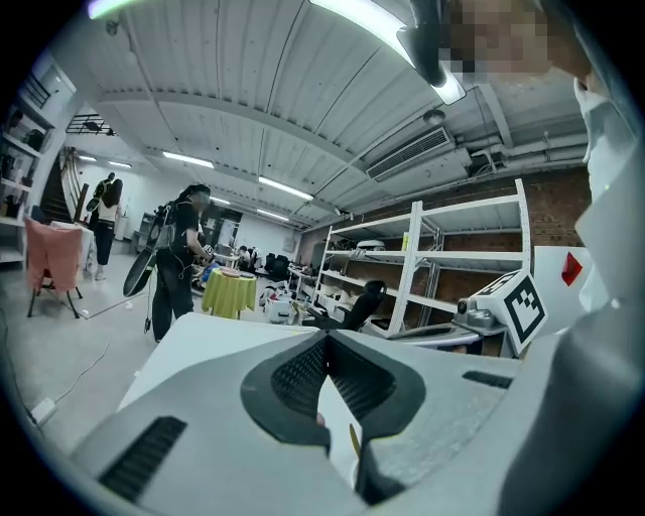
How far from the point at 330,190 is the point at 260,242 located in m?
3.168

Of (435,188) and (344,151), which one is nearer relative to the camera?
(435,188)

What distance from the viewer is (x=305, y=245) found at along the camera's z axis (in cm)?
549.8

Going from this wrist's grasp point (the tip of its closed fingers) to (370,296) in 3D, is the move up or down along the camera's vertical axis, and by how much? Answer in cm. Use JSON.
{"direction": "down", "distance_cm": 31.2}

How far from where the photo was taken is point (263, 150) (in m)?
2.506

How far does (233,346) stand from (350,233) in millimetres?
2794

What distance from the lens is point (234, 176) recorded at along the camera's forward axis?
10.892 ft

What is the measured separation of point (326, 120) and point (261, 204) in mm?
4063

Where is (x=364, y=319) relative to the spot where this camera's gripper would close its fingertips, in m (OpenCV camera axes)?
(0.393, 0.587, 1.355)

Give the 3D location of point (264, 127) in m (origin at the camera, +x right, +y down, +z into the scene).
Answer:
(-0.850, -1.831, 1.677)

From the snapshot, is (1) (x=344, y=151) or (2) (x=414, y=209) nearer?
(2) (x=414, y=209)

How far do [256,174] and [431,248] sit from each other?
163.40 inches

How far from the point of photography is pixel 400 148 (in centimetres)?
173.6

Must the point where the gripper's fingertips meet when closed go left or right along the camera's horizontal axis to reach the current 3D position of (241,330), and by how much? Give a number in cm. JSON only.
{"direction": "left", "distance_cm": 35.1}

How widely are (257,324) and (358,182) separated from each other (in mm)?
3179

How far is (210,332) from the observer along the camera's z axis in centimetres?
44.5

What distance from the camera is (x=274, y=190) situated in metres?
4.210

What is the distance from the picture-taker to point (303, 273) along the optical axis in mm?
4854

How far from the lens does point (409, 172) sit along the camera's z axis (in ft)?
6.004

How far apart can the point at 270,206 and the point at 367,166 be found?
384.3cm

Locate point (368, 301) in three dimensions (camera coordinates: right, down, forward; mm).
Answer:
(403, 415, 1358)

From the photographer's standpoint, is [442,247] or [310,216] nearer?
[442,247]

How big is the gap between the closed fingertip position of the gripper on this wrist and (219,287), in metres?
1.962

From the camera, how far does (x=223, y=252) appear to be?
11.866ft

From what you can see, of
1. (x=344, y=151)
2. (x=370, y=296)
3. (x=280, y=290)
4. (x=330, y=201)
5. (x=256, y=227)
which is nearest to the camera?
(x=370, y=296)

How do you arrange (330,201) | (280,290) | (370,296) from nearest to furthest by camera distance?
(370,296), (280,290), (330,201)

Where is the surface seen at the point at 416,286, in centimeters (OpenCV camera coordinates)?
(130.3, 41.9, 196.0)
